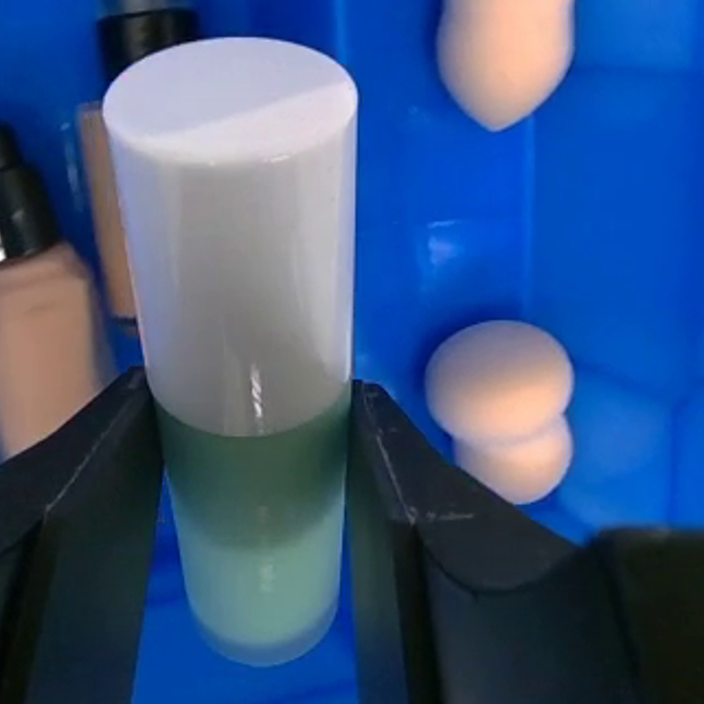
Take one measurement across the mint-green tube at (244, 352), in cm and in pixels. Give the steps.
Real size ~ 2.8 cm
Edges: (143, 352), (352, 352)
Size in pixels = 352 - 143 = 209 px
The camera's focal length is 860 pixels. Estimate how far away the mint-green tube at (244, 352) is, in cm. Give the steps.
Distance from the camera = focal length * real size / size in pixels = 860 * 2.8 / 209 = 11.5 cm
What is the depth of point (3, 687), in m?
0.067
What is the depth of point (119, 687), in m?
0.112
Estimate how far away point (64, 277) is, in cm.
18.4
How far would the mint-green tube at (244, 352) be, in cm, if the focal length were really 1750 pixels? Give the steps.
Distance from the camera = focal length * real size / size in pixels = 1750 * 2.8 / 209 = 23.4 cm
